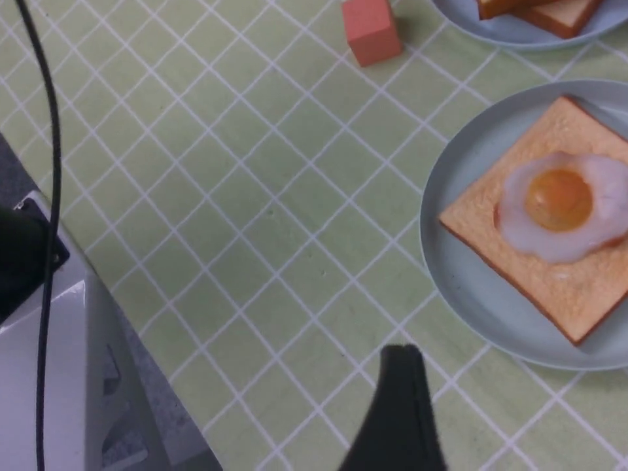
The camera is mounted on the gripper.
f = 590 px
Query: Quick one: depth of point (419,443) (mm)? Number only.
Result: 88
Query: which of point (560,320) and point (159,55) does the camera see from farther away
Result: point (159,55)
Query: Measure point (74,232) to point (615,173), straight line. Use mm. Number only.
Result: 442
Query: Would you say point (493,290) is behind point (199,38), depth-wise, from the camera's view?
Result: No.
